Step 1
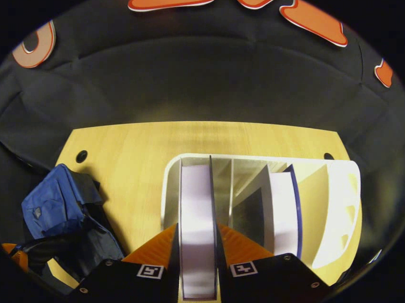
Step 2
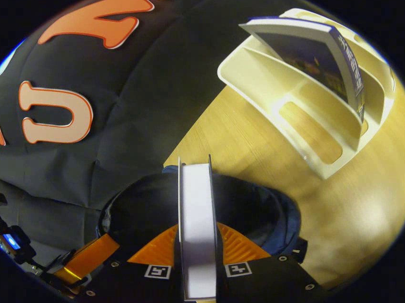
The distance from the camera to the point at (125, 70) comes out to 12in.
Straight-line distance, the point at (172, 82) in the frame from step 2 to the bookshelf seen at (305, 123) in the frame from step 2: 15in.
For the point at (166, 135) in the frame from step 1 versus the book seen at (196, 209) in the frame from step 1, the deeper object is the point at (166, 135) in the frame from step 1.
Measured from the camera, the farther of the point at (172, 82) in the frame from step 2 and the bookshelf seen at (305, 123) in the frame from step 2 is the point at (172, 82) in the frame from step 2.
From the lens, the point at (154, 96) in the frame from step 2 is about 17in away.
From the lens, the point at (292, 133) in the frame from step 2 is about 11in away.
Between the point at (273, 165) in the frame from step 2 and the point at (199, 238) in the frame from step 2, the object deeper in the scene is the point at (273, 165) in the frame from step 2.
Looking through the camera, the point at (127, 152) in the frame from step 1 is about 16in away.
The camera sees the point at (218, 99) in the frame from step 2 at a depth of 21in.
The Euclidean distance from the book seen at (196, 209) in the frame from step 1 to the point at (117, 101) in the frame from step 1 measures 15in.
